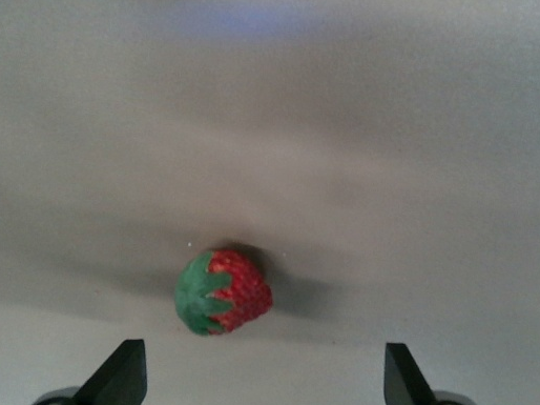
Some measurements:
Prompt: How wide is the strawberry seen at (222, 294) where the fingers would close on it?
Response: It's about 3.3 centimetres across.

